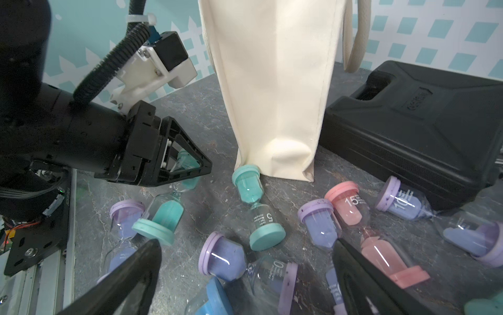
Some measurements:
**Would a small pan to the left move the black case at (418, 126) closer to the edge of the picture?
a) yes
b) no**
a

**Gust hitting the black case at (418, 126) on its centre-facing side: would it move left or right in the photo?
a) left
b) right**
b

